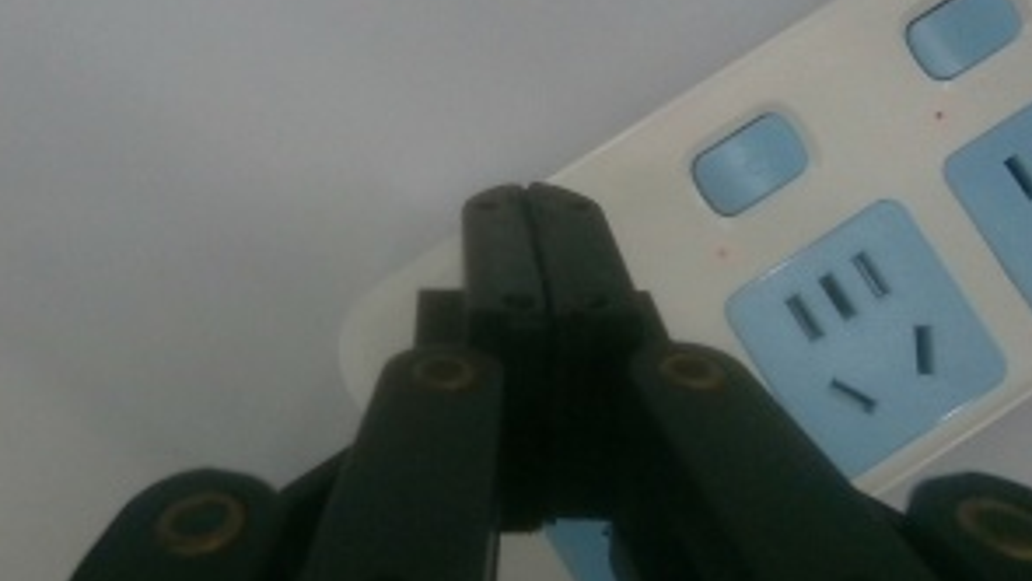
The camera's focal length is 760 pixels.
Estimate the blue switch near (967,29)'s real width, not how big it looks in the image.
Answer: 1.2 centimetres
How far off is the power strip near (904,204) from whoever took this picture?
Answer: 12.3 centimetres
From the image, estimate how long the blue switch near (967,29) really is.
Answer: 1.8 centimetres
